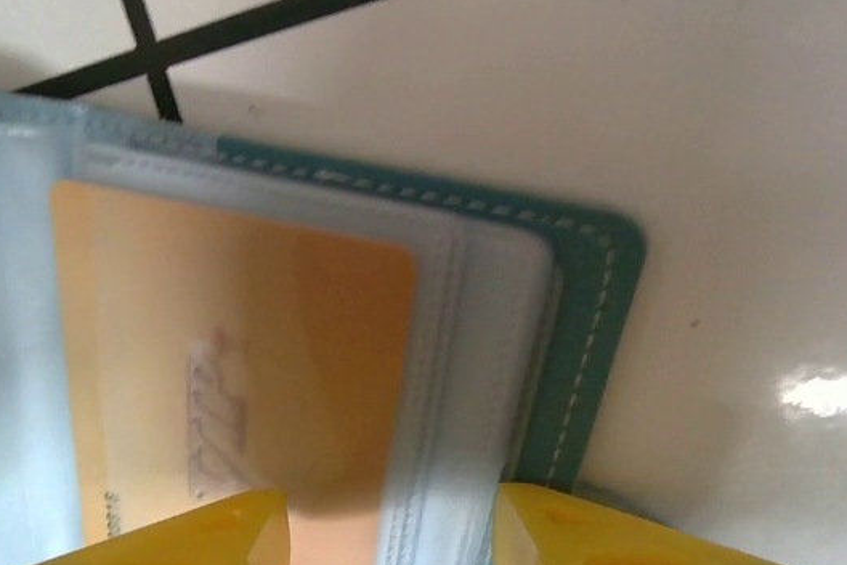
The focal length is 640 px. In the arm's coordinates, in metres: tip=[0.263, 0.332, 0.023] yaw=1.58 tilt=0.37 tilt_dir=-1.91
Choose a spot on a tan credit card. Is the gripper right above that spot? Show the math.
Tan credit card: pixel (236, 341)
Spot straight below the gripper: (400, 498)
Gap right in the image ≈ -0.024 m
Gap up in the image ≈ 0.025 m
Image right, in the arm's axes = (cos(yaw), sin(yaw)) = (cos(1.58), sin(1.58)) = (-0.009, 1.000)
Image up, in the arm's axes = (-sin(yaw), cos(yaw)) = (-1.000, -0.009)
Move = gap right · image right + gap up · image up = -0.024 · (-0.009, 1.000) + 0.025 · (-1.000, -0.009) = (-0.025, -0.024) m
Goal = tip + move = (0.263, 0.332) + (-0.025, -0.024) = (0.238, 0.308) m
Distance to move = √((-0.025)² + (-0.024)²) = 0.035 m
Lined up (within 0.02 m)? 0.035 ≥ 0.02, so no
